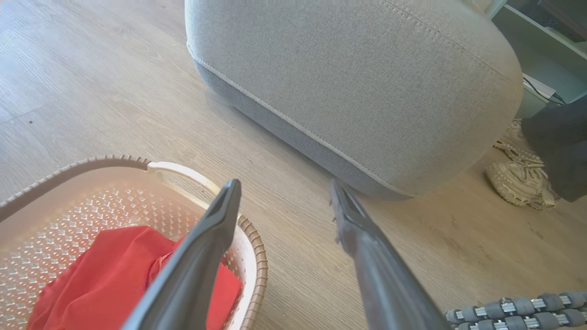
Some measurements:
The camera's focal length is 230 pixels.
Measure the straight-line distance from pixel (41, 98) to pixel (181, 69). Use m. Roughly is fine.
Around 0.29 m.
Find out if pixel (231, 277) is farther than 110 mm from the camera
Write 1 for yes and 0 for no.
1
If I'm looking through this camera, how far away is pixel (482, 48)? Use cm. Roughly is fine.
About 27 cm.
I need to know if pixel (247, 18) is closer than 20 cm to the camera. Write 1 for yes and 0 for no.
0
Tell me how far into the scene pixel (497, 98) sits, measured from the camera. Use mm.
276 mm, roughly.
